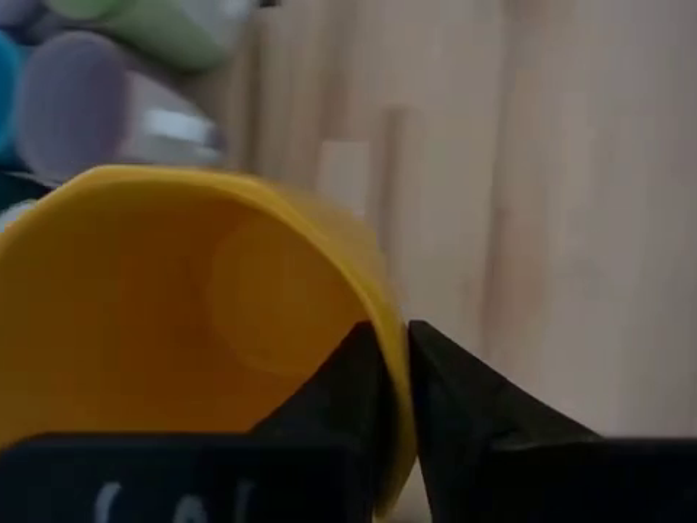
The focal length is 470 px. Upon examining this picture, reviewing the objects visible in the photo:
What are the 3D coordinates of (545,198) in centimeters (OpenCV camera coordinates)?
(13.5, -4.3, 32.2)

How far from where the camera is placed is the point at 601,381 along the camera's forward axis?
30.8 cm

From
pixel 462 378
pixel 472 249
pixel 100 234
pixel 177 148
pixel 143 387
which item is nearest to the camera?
pixel 462 378

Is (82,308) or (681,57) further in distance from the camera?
(681,57)

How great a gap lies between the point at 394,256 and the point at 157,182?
265mm

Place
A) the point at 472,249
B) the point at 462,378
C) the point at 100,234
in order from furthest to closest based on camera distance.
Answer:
the point at 472,249 → the point at 100,234 → the point at 462,378

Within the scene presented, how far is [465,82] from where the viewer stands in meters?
0.340

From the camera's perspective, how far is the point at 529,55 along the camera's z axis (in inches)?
12.89

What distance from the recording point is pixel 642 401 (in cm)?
30.0

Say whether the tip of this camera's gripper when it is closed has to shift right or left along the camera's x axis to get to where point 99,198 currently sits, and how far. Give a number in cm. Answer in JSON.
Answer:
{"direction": "left", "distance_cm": 6.8}

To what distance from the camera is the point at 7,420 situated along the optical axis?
0.111m

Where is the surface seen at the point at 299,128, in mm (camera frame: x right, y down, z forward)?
(-39, -106, 378)

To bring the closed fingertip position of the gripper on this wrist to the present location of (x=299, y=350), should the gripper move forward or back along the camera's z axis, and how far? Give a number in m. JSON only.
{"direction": "forward", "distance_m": 0.048}

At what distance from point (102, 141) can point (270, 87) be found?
17.1 cm

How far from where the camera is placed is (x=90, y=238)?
0.386 feet

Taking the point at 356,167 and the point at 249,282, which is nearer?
the point at 249,282

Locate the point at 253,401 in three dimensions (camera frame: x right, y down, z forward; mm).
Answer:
(-31, 45, 152)

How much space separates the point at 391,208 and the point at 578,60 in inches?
6.40

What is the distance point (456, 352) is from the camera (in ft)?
0.286

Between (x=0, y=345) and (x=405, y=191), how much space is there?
0.281 metres

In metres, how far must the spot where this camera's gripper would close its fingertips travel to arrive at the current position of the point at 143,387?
0.081

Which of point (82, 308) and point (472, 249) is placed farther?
point (472, 249)

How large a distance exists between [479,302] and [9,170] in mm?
322

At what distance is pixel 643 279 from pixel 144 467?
0.339 m

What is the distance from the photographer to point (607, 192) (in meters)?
0.310

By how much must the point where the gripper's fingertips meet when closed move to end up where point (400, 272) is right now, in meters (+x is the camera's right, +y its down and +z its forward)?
(0.026, -0.012, 0.241)

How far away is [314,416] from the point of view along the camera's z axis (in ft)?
0.209
